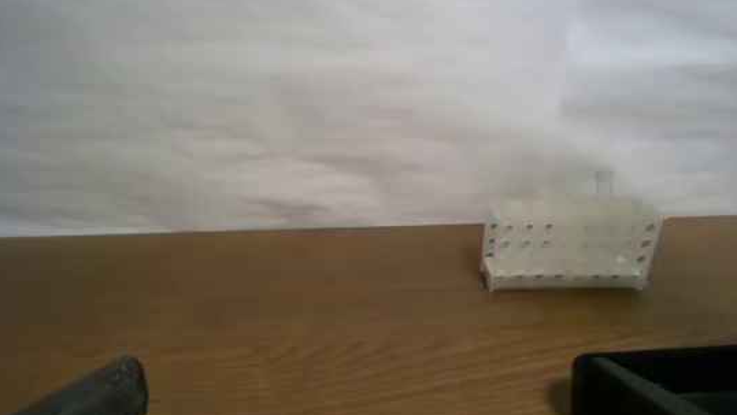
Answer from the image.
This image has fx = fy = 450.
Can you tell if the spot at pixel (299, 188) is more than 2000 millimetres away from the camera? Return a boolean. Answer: false
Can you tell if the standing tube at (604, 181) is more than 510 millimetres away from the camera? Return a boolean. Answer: true
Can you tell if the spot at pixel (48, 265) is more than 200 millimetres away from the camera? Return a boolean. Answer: true
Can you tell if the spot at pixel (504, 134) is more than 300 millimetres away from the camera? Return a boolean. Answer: true
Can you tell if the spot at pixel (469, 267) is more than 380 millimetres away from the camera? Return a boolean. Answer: true
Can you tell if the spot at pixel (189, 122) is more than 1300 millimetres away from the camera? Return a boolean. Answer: false
